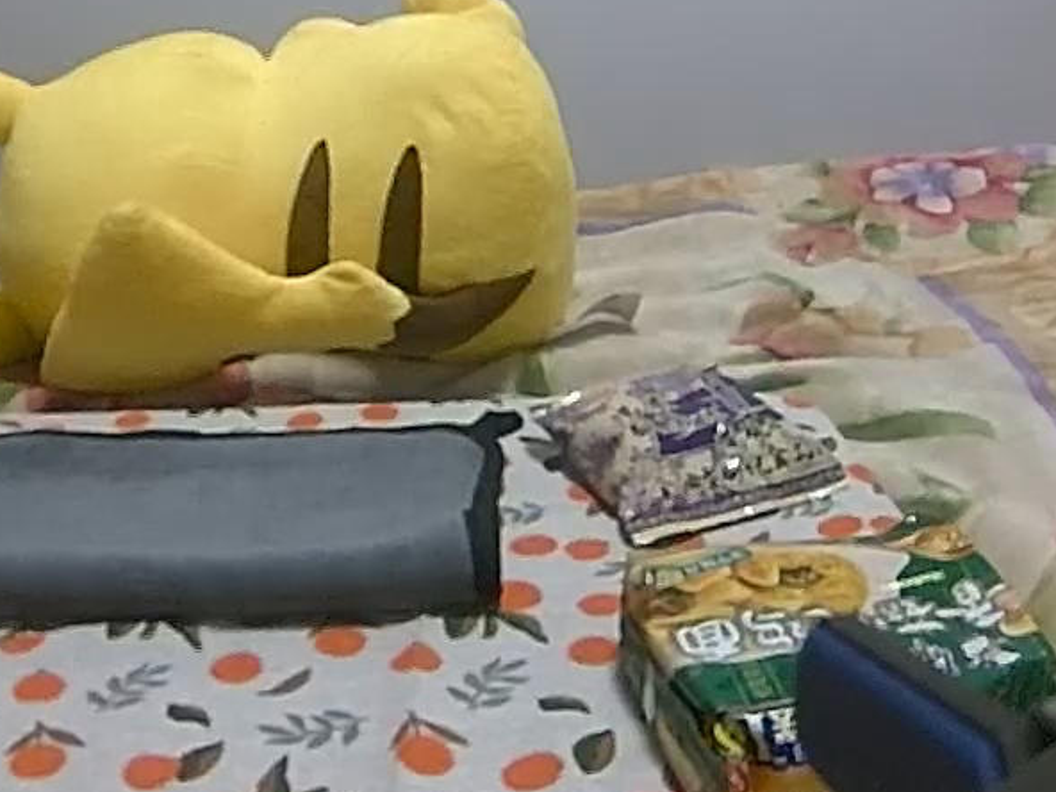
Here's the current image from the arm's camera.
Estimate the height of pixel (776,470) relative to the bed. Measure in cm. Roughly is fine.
It's 2 cm up.
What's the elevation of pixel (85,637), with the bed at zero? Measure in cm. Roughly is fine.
Its height is 0 cm.
